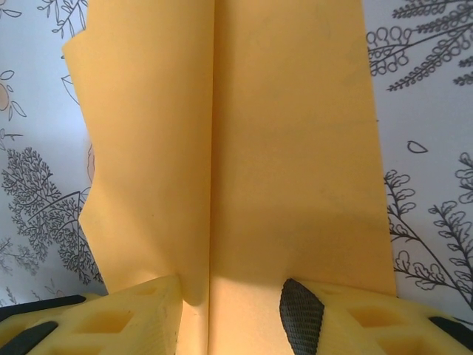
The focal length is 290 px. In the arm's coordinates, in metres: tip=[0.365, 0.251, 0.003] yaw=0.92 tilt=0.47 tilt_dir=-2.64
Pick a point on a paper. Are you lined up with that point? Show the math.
Paper: pixel (298, 203)
Spot straight below the gripper: (245, 282)
Offset right in the picture ≈ 0.016 m
Offset up in the picture ≈ 0.030 m
Picture right, in the arm's axes = (cos(yaw), sin(yaw)) = (cos(0.92), sin(0.92)) = (0.606, 0.796)
Picture up, in the arm's axes = (-sin(yaw), cos(yaw)) = (-0.796, 0.606)
Move = offset right × picture right + offset up × picture up = 0.016 × (0.606, 0.796) + 0.030 × (-0.796, 0.606) = (-0.014, 0.031) m
Goal = tip + move = (0.365, 0.251) + (-0.014, 0.031) = (0.351, 0.282) m
Length of the move = √((-0.014)² + 0.031²) = 0.034 m
Lined up (within 0.02 m)? 0.034 ≥ 0.02, so no
